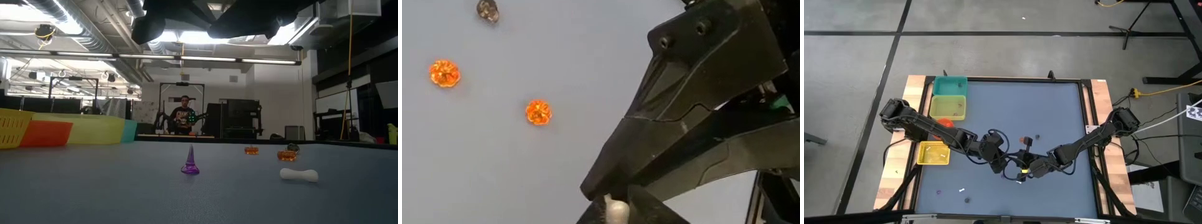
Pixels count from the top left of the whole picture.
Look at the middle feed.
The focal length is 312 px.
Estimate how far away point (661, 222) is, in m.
0.077
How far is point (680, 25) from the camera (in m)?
0.119
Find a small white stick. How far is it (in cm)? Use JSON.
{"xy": [616, 211], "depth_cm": 9.8}
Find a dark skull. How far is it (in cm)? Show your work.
Location: (488, 10)
Edges: (478, 3), (499, 16)
Size in the image = √((499 − 478)² + (16 − 3)²) = 25 px
Physical size ≈ 2.2 cm
Depth = focal length × physical size ÷ size in the image = 312 × 2.2 ÷ 25 = 27.5 cm
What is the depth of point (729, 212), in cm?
36.5
